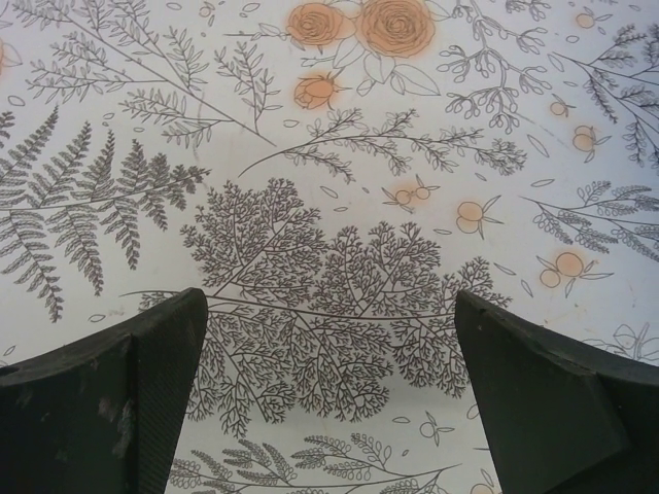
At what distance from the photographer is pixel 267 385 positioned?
0.16m

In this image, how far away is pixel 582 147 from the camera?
0.19 meters

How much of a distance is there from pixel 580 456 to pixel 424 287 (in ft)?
0.32

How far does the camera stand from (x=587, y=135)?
0.19 metres

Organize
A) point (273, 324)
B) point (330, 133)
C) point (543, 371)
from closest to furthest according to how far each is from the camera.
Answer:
point (543, 371) < point (273, 324) < point (330, 133)

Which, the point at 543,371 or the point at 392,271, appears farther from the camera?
the point at 392,271

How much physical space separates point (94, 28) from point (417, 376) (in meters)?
0.23

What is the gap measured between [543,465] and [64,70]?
0.819ft

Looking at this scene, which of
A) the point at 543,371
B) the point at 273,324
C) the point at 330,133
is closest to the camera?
the point at 543,371

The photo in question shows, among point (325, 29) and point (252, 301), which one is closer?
point (252, 301)

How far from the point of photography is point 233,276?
0.568 ft

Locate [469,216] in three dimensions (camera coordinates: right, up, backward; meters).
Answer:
(0.064, 0.014, -0.180)

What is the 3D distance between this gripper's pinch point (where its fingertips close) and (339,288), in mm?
23

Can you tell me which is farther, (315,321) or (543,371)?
(315,321)

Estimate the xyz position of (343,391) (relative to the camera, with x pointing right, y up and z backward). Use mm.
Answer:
(7, -58, -162)

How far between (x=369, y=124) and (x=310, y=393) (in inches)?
4.87

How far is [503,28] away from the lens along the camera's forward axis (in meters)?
0.20

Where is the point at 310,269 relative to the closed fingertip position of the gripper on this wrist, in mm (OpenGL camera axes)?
(-8, 10, -25)

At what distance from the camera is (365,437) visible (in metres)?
0.16

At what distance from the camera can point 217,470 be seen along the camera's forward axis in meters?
0.15

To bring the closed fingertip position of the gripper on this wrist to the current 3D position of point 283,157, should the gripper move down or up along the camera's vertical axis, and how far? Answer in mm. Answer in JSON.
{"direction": "up", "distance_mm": 60}

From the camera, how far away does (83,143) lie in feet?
0.62

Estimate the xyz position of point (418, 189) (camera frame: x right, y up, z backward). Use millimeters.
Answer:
(42, 26, -183)

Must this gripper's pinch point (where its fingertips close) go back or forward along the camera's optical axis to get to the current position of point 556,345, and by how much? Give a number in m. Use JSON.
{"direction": "back", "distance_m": 0.056}

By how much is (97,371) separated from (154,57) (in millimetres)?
176

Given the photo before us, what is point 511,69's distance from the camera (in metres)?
0.20

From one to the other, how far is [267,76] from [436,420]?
0.567ft
